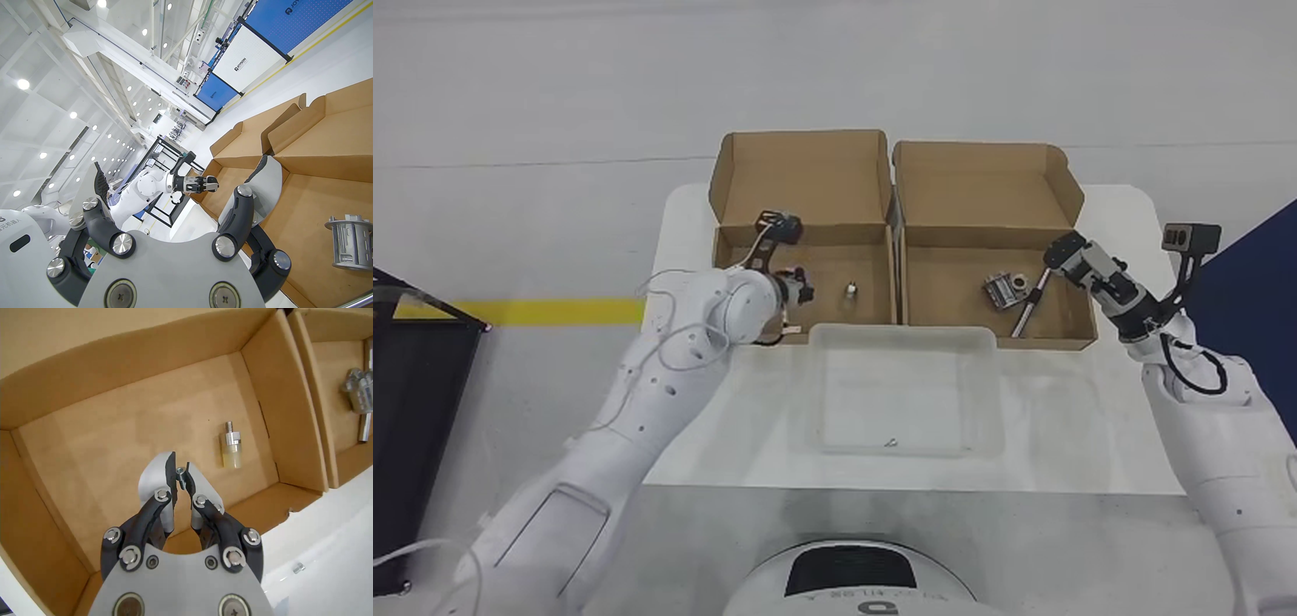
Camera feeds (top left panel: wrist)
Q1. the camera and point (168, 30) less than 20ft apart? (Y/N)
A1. Y

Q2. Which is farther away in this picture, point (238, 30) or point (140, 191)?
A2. point (238, 30)

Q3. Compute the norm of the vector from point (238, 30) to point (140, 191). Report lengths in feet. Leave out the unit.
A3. 11.8

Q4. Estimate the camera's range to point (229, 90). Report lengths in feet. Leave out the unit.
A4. 13.3

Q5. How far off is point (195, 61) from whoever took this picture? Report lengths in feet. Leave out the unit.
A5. 15.7

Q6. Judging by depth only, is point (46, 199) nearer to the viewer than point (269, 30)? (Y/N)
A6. N

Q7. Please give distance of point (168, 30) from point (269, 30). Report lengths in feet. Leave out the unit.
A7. 10.7

